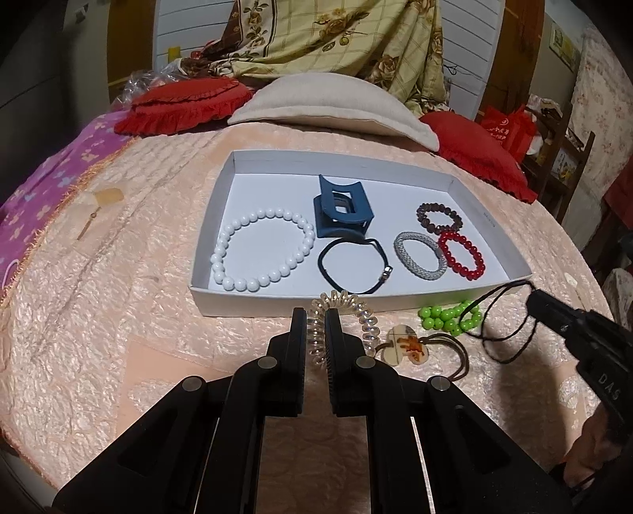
> What's the camera's distance to the white box near (x=277, y=305)? Tell me briefly.
Depth: 15.3cm.
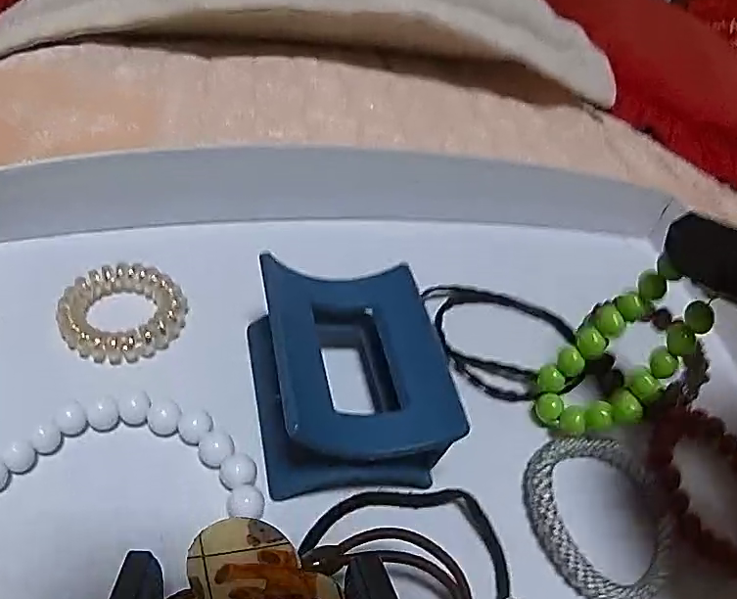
> What's the camera's distance to the point at (x=68, y=30)? Tell me briefly.
Depth: 32.3cm.
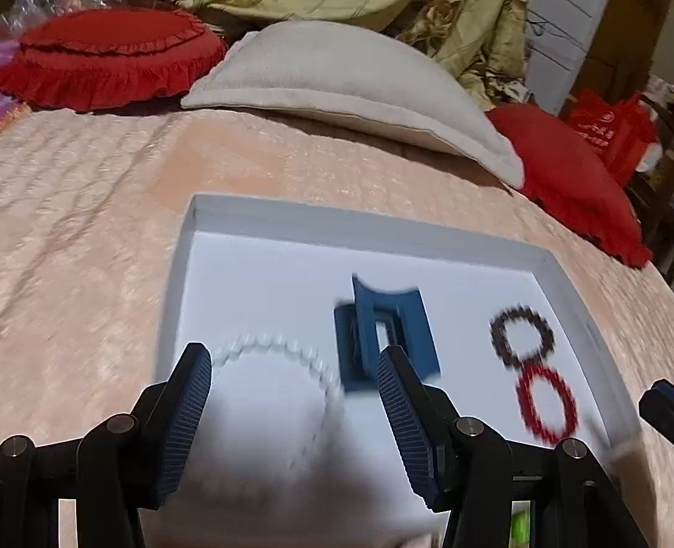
> What's the camera's distance to the white tray near (x=200, y=232)? Tell me briefly.
Depth: 25.6cm.
